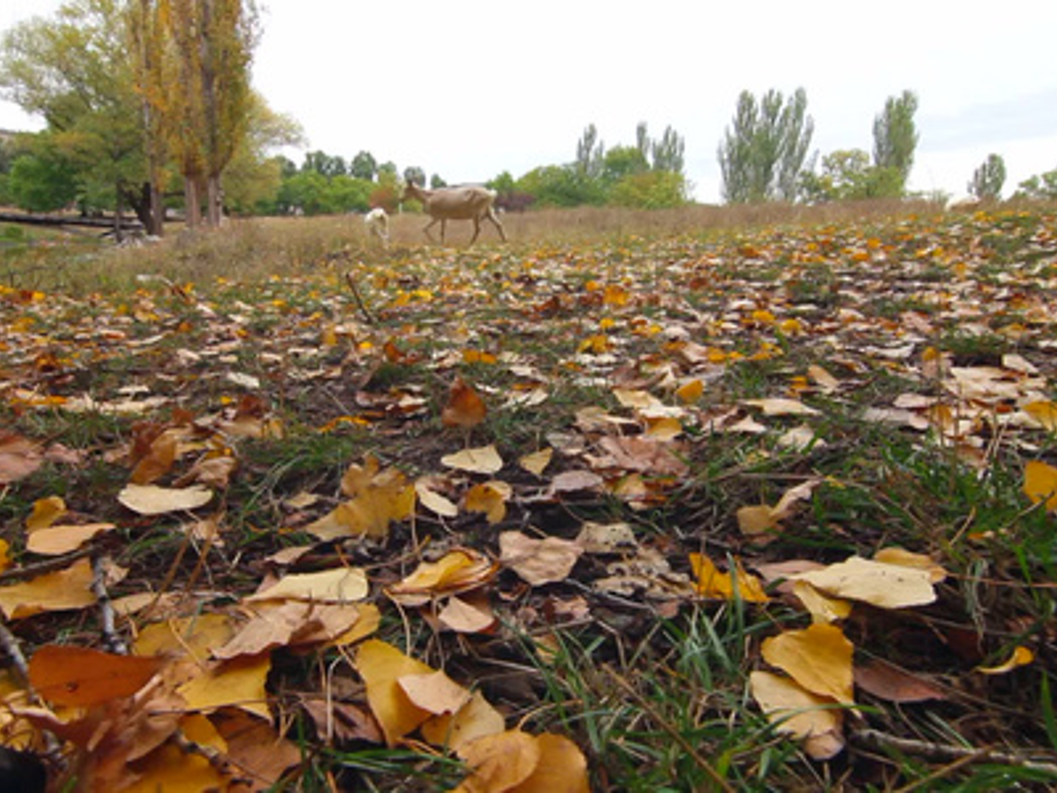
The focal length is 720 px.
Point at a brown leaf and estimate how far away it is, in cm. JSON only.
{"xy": [88, 675], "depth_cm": 32.5}
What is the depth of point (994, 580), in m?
0.35
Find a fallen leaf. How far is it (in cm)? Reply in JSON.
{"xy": [873, 582], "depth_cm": 34.8}
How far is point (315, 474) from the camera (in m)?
0.42
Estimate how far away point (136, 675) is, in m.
0.33
